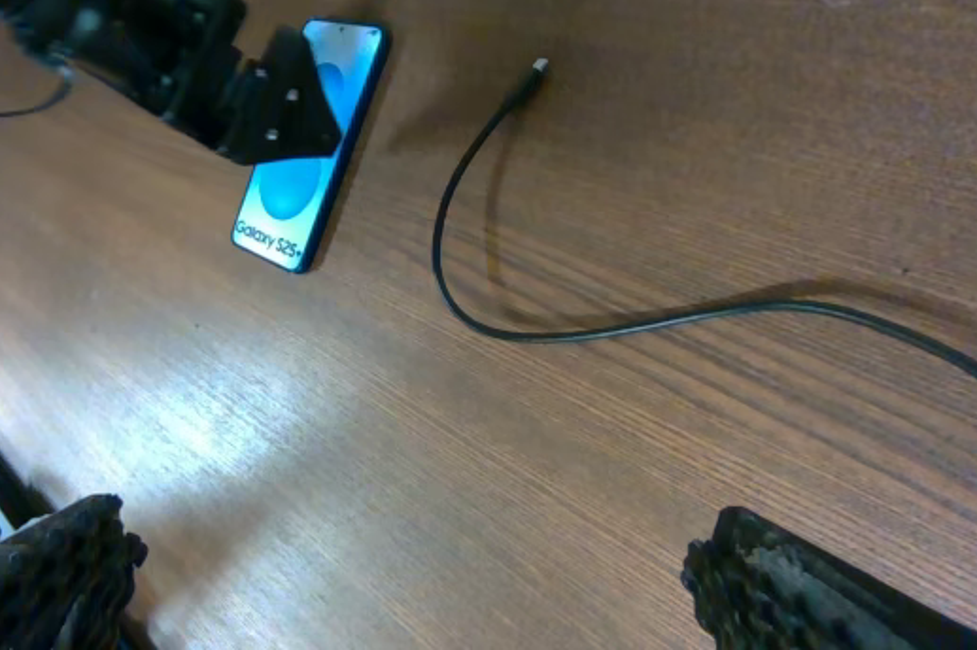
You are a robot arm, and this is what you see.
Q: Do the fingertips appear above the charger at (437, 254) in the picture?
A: No.
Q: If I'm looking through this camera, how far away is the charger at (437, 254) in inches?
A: Roughly 12.5 inches.
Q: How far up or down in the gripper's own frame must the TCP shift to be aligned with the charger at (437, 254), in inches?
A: It's 1.4 inches down.
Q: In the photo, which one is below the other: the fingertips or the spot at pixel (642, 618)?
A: The spot at pixel (642, 618) appears below the fingertips in the photo.
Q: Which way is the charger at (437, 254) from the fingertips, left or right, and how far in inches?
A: Maybe 0.3 inches to the right.
